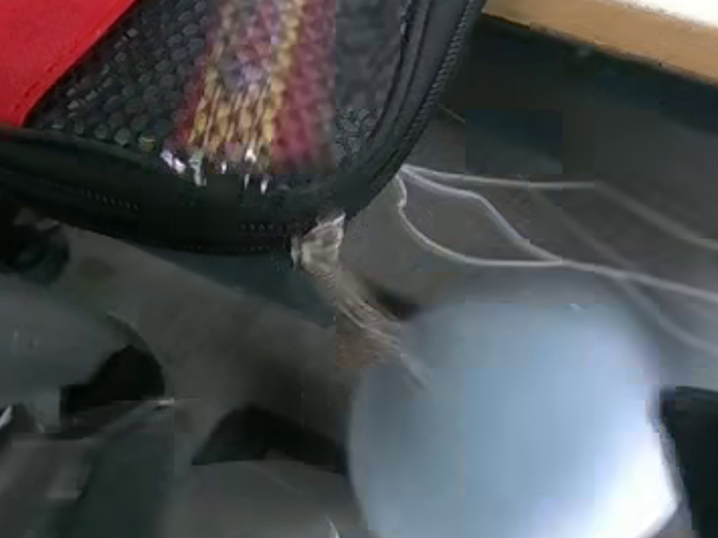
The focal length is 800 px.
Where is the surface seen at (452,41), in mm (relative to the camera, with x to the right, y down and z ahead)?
(21, -52, 190)

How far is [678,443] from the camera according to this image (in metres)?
0.10

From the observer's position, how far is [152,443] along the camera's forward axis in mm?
98

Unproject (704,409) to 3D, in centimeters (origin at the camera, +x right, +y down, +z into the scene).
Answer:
(4.3, 1.7, 9.9)

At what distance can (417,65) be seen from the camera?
188 mm

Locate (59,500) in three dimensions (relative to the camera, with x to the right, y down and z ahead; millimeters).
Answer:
(-27, 21, 70)

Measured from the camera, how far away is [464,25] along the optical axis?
19.1cm

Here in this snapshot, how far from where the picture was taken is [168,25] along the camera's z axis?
209mm

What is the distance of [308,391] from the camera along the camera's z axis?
0.95 meters

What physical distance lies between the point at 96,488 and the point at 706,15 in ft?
0.57

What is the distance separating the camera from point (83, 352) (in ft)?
1.96

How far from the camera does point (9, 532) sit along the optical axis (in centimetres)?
6.6

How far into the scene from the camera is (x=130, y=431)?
90mm
